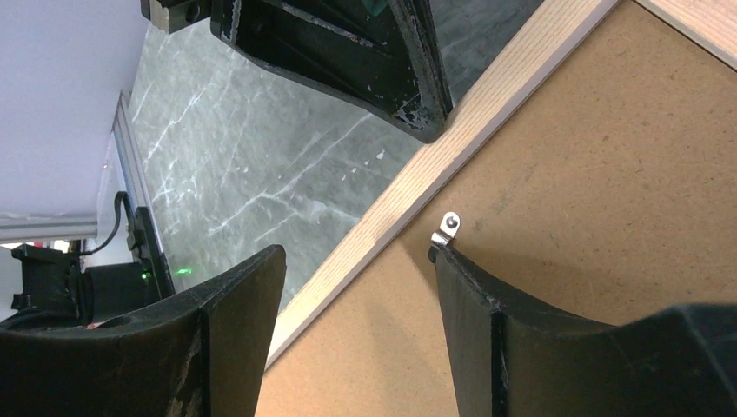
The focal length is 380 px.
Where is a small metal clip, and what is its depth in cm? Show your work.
Position in the image: (443, 234)
Opposite edges: (429, 258), (456, 215)
Size in pixels = √((456 - 429)² + (258 - 215)²) = 51 px
Physical size ≈ 2.2 cm
Distance = focal length · physical size / size in pixels = 380 · 2.2 / 51 = 16.4 cm
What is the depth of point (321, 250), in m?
0.230
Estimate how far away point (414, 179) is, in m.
0.154
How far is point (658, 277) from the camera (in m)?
0.106
